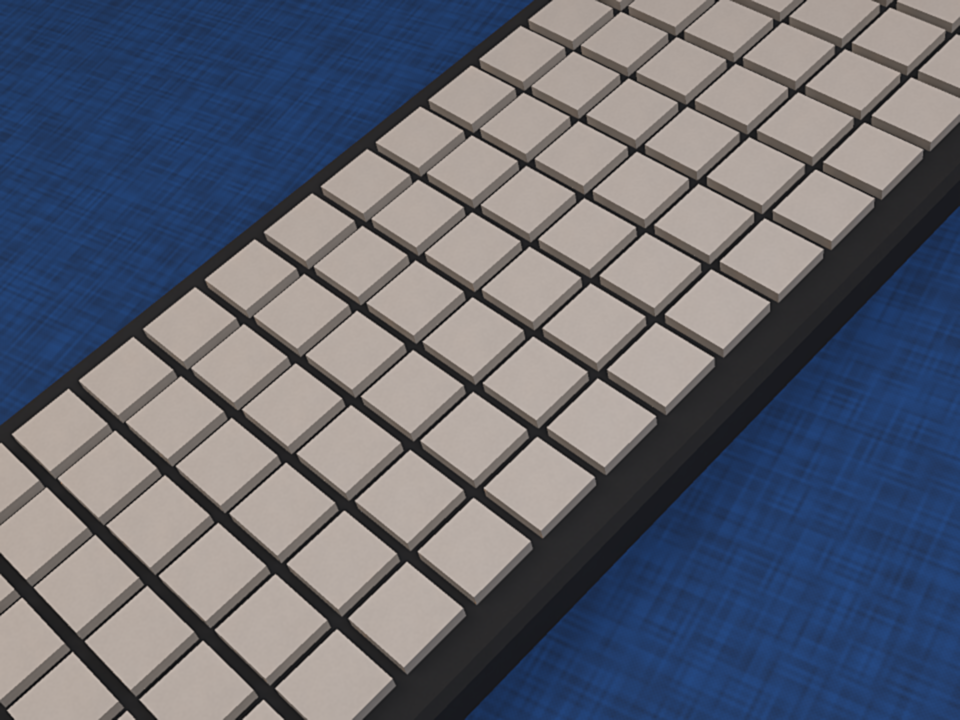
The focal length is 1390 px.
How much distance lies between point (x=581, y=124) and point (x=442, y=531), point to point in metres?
0.118 meters.
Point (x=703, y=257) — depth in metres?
0.312 meters.
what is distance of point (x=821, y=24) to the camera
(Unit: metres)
0.351 meters.
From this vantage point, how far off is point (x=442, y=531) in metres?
0.277 meters.
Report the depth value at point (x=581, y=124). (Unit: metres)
0.343 meters.
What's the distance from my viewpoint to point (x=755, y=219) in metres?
0.318 meters.
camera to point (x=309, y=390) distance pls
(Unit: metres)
0.305 meters.
